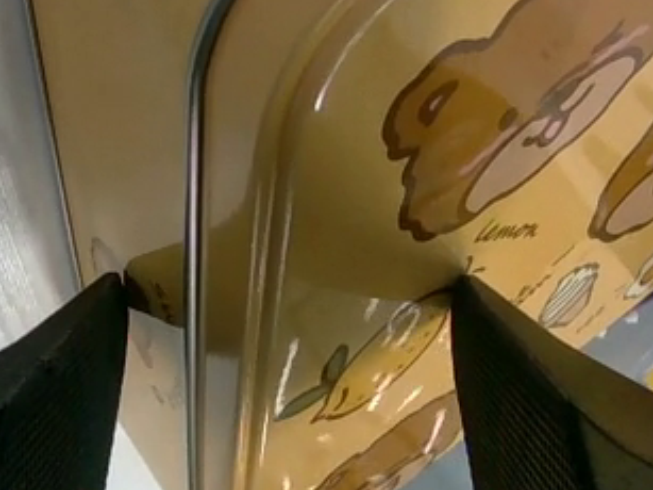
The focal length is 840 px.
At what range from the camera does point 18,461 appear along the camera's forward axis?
85 millimetres

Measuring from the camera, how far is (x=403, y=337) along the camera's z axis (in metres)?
0.14

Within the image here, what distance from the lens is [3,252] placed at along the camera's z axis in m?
0.15

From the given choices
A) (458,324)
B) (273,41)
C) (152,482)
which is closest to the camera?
(273,41)

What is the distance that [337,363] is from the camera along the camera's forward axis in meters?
0.13

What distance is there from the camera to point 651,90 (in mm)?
141

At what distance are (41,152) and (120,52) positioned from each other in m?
0.05

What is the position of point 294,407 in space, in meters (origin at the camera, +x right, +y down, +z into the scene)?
(-0.005, 0.026, 0.135)

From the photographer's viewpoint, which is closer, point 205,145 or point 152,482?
point 205,145

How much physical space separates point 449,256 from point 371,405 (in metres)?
0.04

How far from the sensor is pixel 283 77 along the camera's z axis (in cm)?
7.9

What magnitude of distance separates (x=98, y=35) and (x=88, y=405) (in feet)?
0.16

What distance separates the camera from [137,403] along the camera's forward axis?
0.565 ft

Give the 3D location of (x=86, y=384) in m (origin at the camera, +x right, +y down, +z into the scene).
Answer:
(-0.032, 0.018, 0.110)

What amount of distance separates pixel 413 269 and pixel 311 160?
0.137 feet

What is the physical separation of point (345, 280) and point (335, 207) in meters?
0.02

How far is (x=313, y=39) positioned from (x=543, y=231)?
0.294 feet

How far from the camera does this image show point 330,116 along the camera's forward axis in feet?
0.28

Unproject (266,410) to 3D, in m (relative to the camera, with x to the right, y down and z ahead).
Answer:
(-0.009, 0.025, 0.128)

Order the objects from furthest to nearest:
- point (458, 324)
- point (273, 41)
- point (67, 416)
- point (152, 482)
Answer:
point (152, 482), point (458, 324), point (67, 416), point (273, 41)

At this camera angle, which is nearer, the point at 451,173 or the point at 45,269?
the point at 451,173

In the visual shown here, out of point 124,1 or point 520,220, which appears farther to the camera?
point 520,220

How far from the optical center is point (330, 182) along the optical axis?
0.09m
